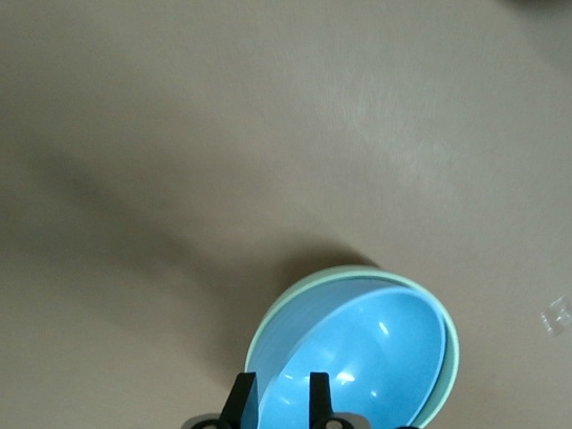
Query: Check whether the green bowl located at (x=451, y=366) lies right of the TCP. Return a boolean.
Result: True
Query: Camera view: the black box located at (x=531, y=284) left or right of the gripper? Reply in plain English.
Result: I can't tell, because I don't see any black box.
